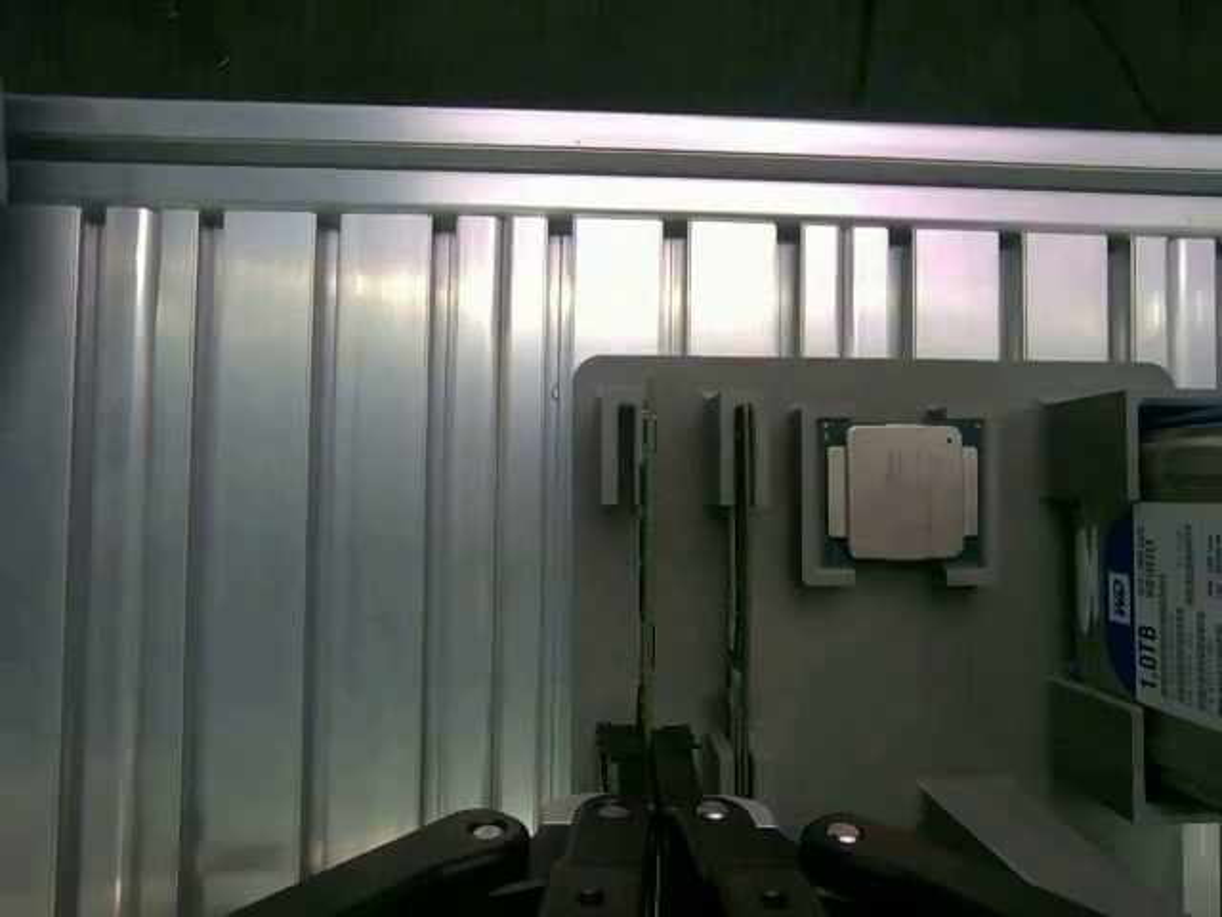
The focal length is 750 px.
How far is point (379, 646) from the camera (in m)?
0.253
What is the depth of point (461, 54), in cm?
110.1
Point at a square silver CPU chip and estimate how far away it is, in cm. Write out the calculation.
Position in the image: (905, 488)
Edges: (905, 425), (905, 558)
Span in pixels = 558 - 425 = 133 px
True span ≈ 4.2 cm
Depth = focal length * true span / span in pixels = 750 * 4.2 / 133 = 23.7 cm
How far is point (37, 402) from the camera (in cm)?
25.0
